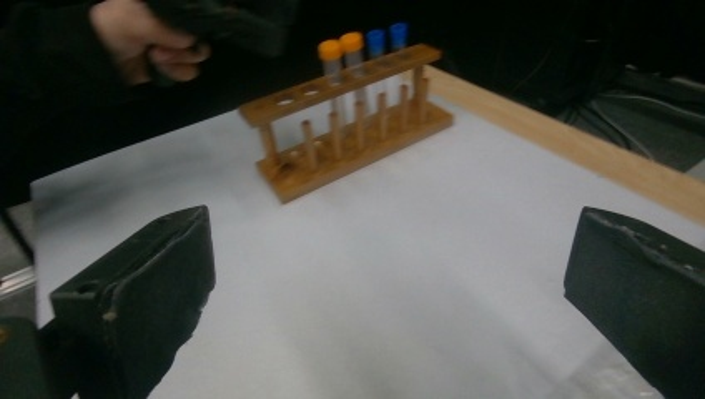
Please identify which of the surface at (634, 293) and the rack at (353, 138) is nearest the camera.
the surface at (634, 293)
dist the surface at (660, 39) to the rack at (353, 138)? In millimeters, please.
~1993 mm
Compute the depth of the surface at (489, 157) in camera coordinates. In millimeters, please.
~405 mm
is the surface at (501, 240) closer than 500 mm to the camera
yep
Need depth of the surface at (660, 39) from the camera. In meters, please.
~1.65 m
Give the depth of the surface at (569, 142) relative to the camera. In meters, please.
~0.45 m
